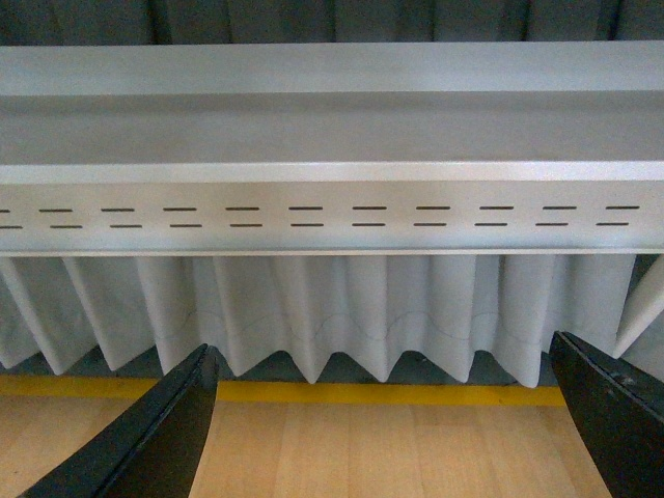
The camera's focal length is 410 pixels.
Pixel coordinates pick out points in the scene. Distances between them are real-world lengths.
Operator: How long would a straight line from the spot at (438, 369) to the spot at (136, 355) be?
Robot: 60.3 cm.
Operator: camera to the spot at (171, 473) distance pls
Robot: 7.8 cm.
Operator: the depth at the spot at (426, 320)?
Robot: 75.0 cm.
